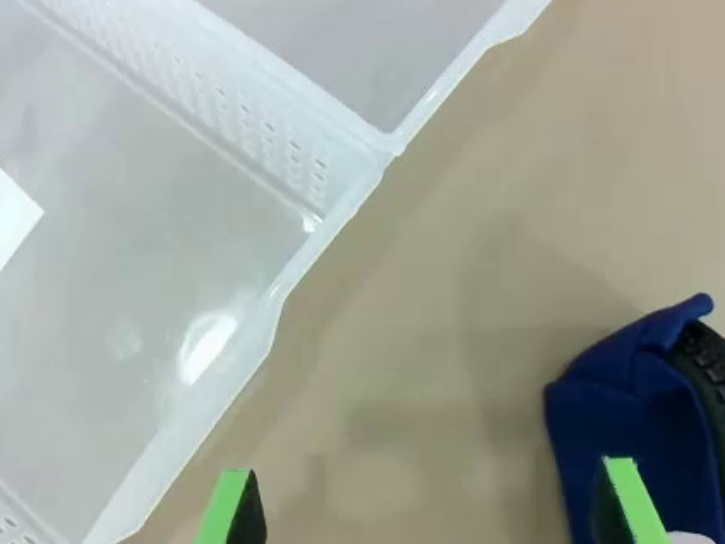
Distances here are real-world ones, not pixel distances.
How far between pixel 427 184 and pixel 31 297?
187 millimetres

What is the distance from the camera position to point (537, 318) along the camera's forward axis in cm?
26.9

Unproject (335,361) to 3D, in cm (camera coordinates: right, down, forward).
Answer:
(-1.2, 3.7, 26.1)

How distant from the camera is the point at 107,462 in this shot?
0.243 meters

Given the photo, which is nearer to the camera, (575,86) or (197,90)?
(197,90)

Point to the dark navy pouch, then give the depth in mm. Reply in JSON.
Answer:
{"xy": [650, 428], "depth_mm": 203}

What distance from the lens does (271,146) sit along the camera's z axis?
0.243 metres

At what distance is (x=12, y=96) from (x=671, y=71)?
34.6 cm

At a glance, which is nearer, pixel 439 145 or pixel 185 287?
pixel 185 287

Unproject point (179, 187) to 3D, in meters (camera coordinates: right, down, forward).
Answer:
(-0.082, -0.038, 0.268)

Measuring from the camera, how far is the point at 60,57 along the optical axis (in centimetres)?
27.7

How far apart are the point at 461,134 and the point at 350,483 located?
0.164m

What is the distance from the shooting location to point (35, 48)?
277 mm

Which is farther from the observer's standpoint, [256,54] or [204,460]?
[204,460]

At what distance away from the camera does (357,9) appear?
0.953 feet

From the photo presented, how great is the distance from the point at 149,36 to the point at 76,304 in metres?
0.118

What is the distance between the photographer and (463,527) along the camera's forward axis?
0.821 ft

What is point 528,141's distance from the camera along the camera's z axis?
0.936ft
